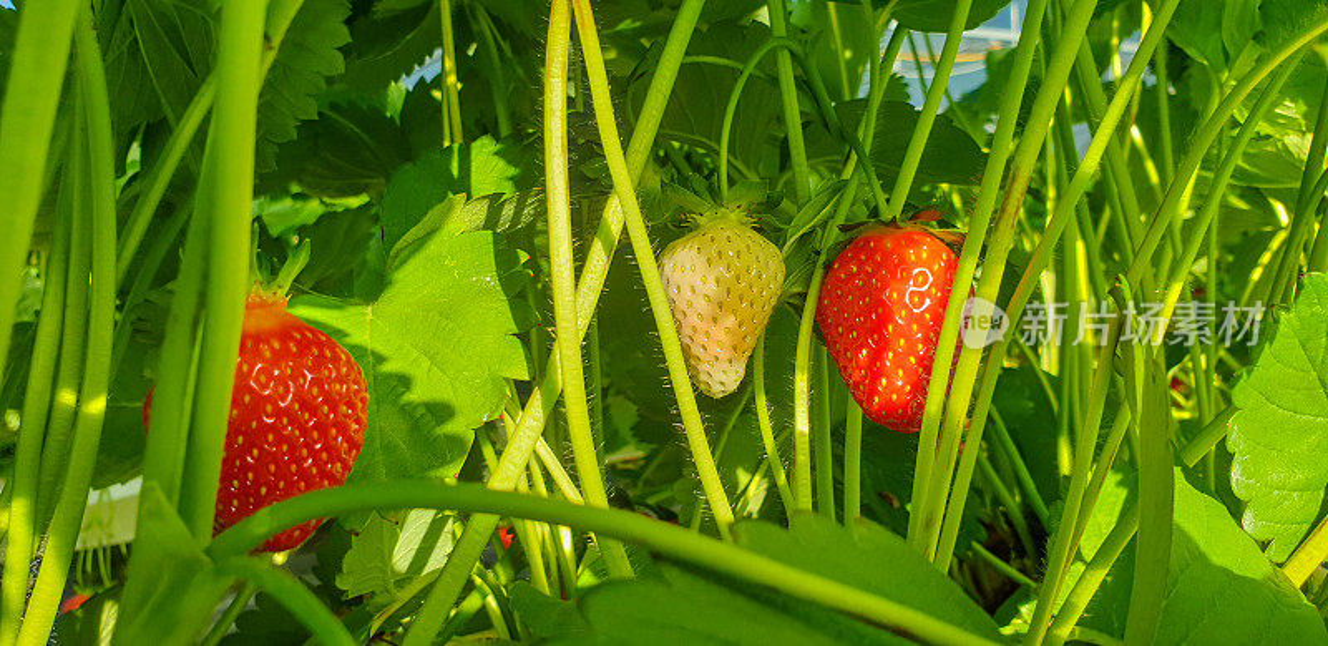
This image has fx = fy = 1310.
What distance separates the green strawberry stem at (93, 334) from the camera?
(1) 27 cm
(2) 17 cm
(3) 7 cm
(4) 11 cm
(2) 17 cm
How much more remote from the camera is the point at (696, 97) than the green leaf at (430, 352)?
(1) 7 cm
(2) 4 cm
(1) 7 cm
Is the ripe strawberry with seeds at (286, 417) in front of the point at (707, 80), as seen from the camera?
(1) Yes
(2) No
(1) Yes
Please report the distance between the lens and the white unripe strawberry at (721, 296).
(1) 22 cm
(2) 41 cm
(1) 22 cm
How far away does the point at (380, 459) sit from the point where this was shot?
(1) 9 cm
(2) 14 cm
(3) 22 cm
(3) 22 cm
Checking: how far is the point at (239, 490) from my camera right now?
(1) 41 cm
(2) 21 cm
(3) 81 cm
(2) 21 cm
How far is the ripe strawberry with seeds at (286, 417) away from the green strawberry stem at (93, 334)?
(1) 8 cm
(2) 5 cm
(3) 14 cm
(2) 5 cm
